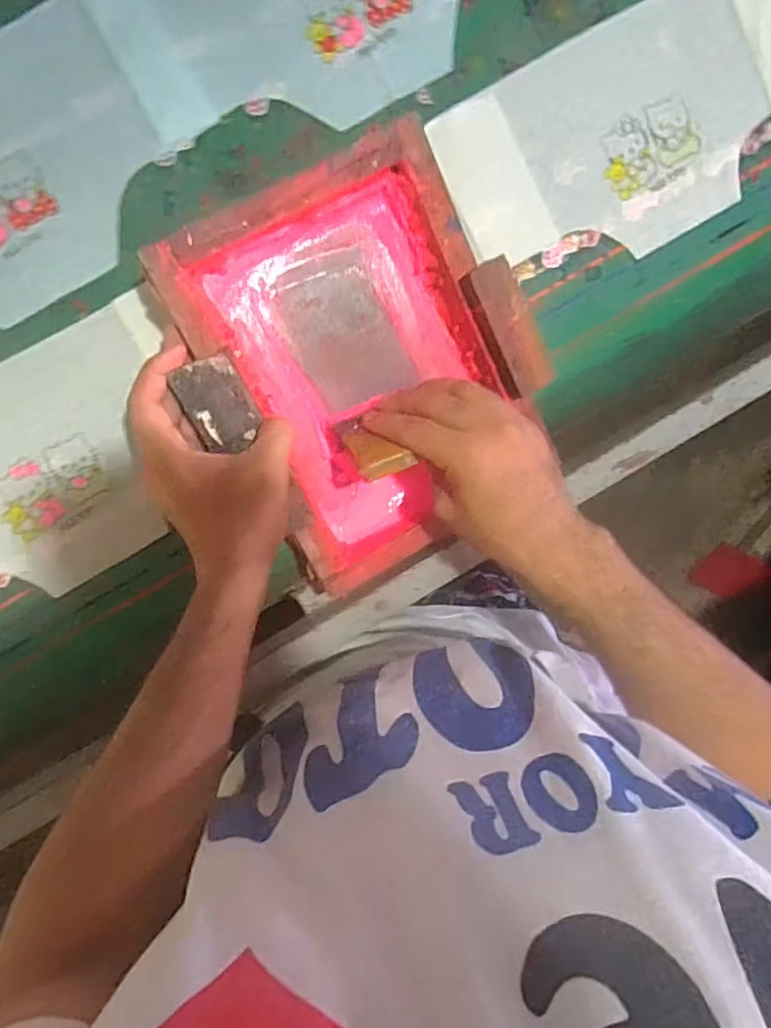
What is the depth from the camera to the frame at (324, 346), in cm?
43.7
